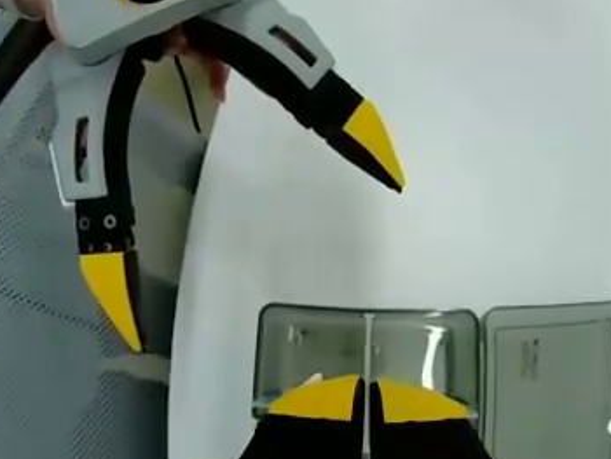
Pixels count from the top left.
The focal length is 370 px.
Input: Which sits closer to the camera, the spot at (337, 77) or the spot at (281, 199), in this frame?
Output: The spot at (337, 77).
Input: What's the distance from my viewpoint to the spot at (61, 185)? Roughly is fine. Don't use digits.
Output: One hundred twenty-nine millimetres.
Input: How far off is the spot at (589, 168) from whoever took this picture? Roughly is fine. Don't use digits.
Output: Two hundred twenty-five millimetres.
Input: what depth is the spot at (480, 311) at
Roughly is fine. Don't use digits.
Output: Two hundred ten millimetres.
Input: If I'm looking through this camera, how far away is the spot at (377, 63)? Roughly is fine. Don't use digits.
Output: Two hundred ninety-six millimetres.
